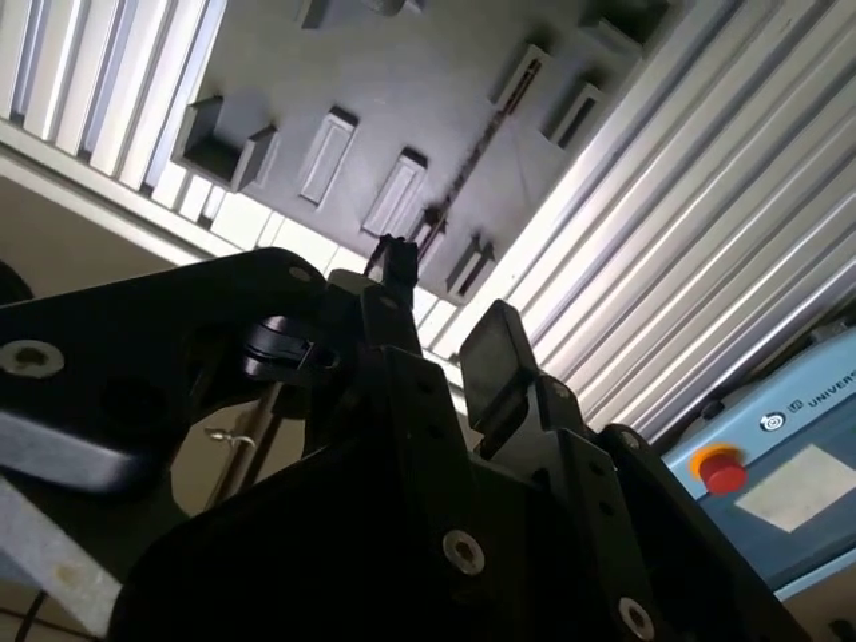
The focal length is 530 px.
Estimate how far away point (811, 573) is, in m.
0.457
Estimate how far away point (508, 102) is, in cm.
29.3
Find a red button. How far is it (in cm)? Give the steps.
Position in the image: (720, 471)
Edge pixels: (713, 454), (732, 491)
Size in pixels = √((732 − 713)² + (491 − 454)²) = 42 px
True size ≈ 2.9 cm
Depth = focal length × true size ÷ size in pixels = 530 × 2.9 ÷ 42 = 36.6 cm
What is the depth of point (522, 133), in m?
0.307
